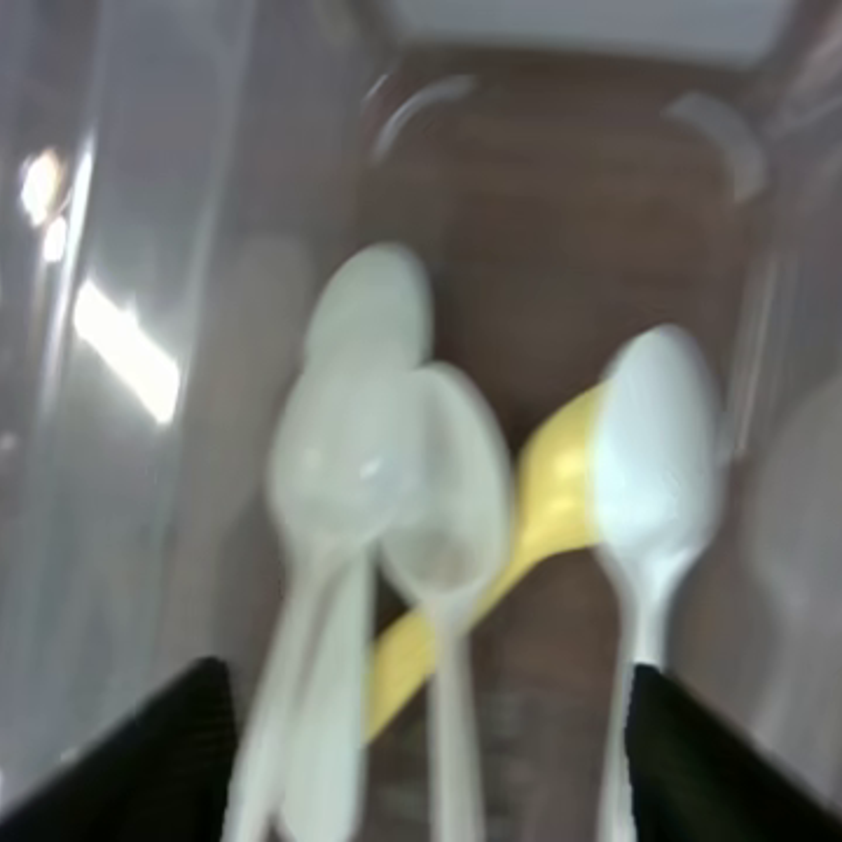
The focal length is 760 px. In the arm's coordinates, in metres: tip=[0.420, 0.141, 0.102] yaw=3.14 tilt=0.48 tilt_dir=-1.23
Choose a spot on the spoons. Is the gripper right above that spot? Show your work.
Spoons: at (387, 468)
Going straight down, the gripper lands at: (497, 565)
Gap right in the image ≈ -0.026 m
Gap up in the image ≈ 0.025 m
Image right, in the arm's axes = (cos(yaw), sin(yaw)) = (cos(3.14), sin(3.14)) = (-1.000, 0.002)
Image up, in the arm's axes = (-sin(yaw), cos(yaw)) = (-0.002, -1.000)
Move = gap right * image right + gap up * image up = -0.026 * (-1.000, 0.002) + 0.025 * (-0.002, -1.000) = (0.026, -0.025) m
Target = tip + move = (0.420, 0.141) + (0.026, -0.025) = (0.446, 0.116) m
Distance to move = sqrt(0.026^2 + (-0.025)^2) = 0.036 m
Lined up (within 0.02 m)? 0.036 >= 0.02, so no
